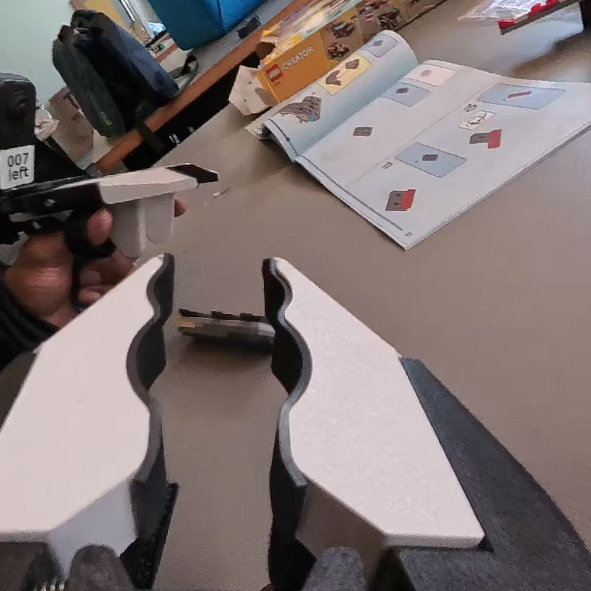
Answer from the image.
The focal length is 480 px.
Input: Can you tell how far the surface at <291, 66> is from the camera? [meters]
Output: 0.55 m
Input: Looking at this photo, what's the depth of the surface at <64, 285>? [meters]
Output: 0.34 m
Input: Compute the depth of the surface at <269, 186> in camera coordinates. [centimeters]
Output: 42 cm
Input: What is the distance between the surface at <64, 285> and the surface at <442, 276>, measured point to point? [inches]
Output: 11 in
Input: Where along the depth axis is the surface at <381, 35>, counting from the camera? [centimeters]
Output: 42 cm
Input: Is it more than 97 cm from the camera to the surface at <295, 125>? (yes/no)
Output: No
